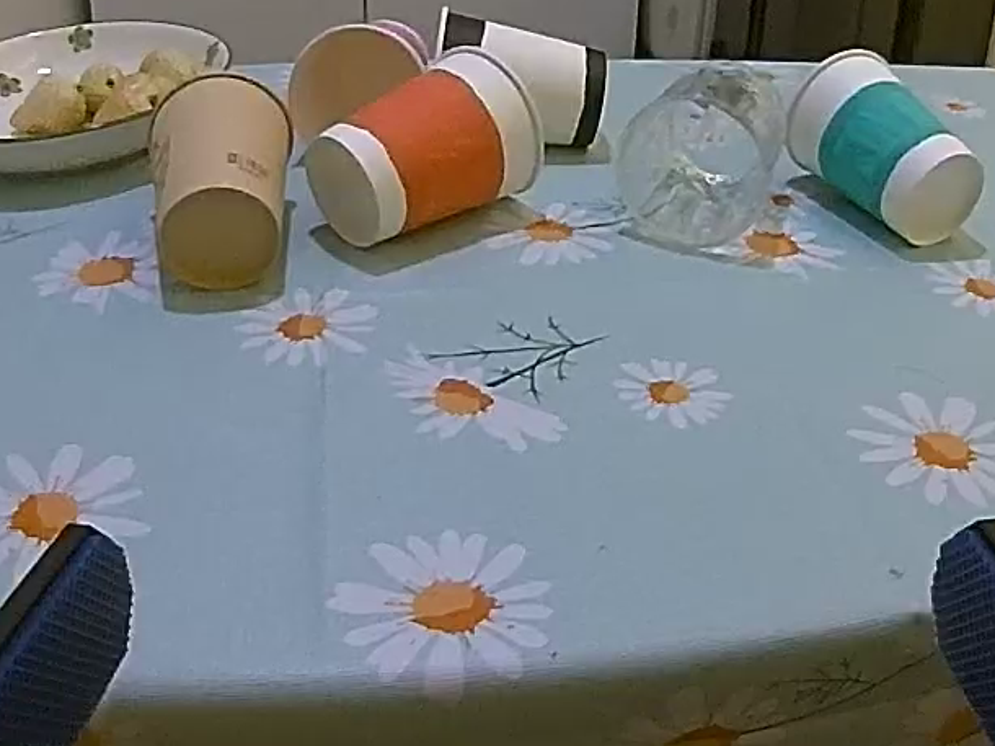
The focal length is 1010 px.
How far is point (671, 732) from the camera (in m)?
0.264
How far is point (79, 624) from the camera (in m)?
0.093
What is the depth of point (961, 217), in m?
0.473
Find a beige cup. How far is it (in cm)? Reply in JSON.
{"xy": [221, 131], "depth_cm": 40.9}
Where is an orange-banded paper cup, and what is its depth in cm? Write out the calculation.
Location: (455, 139)
Edge pixels: (308, 186), (532, 104)
Apparent span = √((532 − 308)² + (186 − 104)²) = 239 px
Actual span ≈ 10.8 cm
Distance = focal length × actual span / apparent span = 1010 × 10.8 / 239 = 45.6 cm
